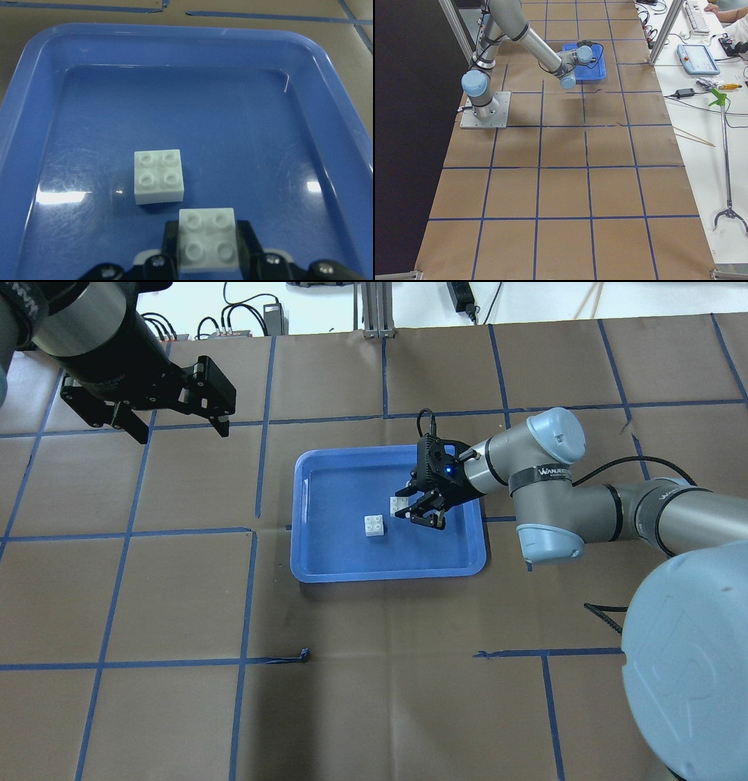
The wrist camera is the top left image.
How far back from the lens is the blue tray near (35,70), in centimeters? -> I'd say 21.2cm.
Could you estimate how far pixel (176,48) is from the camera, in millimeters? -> The camera is 251mm from pixel (176,48).
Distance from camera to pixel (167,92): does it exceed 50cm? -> No
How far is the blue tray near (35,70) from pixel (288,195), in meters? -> Approximately 0.217m.
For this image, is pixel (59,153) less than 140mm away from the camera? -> No
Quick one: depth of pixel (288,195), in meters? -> Looks like 0.200m.
